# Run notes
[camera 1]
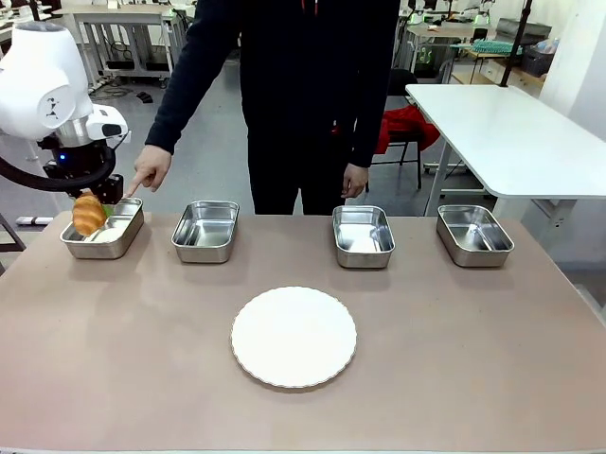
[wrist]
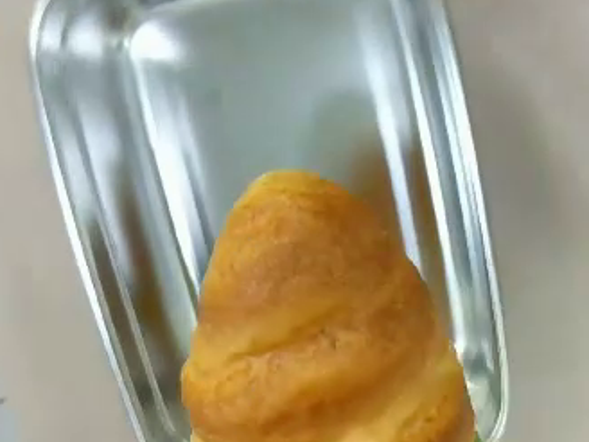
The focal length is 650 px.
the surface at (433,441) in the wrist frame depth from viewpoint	4.1 inches
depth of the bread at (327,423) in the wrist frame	4.0 inches
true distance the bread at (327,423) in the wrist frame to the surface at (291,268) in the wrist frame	1.0 inches
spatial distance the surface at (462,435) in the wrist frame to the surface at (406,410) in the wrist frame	0.6 inches
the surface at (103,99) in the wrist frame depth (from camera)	8.7 inches
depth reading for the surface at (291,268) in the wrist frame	4.1 inches
